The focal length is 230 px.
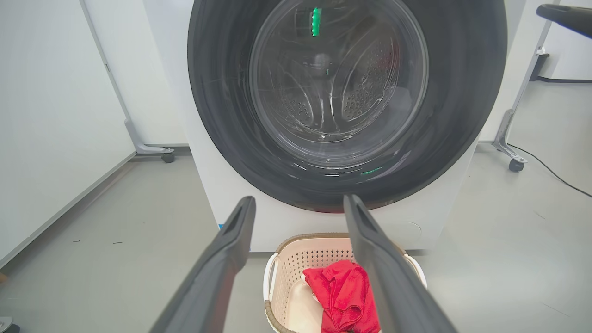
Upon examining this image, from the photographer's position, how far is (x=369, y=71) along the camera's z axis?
1.187 ft

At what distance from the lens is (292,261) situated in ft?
1.557

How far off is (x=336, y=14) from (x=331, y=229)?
15.92 inches

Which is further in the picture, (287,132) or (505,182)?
(505,182)

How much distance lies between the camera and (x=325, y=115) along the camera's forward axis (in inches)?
15.97

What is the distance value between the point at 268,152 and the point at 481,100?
0.333m

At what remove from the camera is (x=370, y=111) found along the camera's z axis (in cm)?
39.1

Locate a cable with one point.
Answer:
(551, 170)

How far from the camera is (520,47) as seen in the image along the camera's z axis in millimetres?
755

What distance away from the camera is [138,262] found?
49.6cm

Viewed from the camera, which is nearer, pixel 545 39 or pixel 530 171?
pixel 545 39

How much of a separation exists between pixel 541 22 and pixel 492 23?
2.698ft

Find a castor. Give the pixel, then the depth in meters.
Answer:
[167, 157], 1.016 meters

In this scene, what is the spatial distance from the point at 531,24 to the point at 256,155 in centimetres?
105.2

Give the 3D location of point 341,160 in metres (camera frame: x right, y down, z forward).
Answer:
(0.079, -0.032, 0.406)

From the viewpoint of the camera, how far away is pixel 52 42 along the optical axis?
0.646m

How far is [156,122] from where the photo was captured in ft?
3.368

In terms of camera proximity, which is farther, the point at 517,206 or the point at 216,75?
the point at 517,206

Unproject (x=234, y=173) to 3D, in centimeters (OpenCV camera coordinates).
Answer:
(-12.6, -1.0, 44.9)
